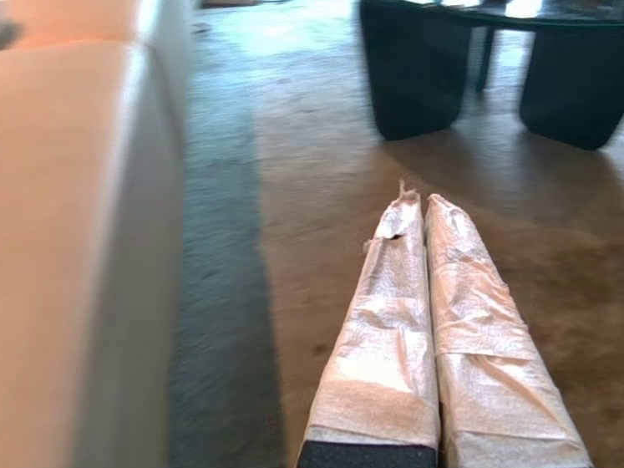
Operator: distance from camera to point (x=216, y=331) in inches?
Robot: 36.9
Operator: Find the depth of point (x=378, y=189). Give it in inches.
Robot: 46.5
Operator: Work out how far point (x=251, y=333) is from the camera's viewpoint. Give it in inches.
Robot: 36.5
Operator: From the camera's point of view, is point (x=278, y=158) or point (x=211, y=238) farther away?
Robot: point (x=278, y=158)
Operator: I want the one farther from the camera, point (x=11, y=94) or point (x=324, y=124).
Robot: point (x=324, y=124)
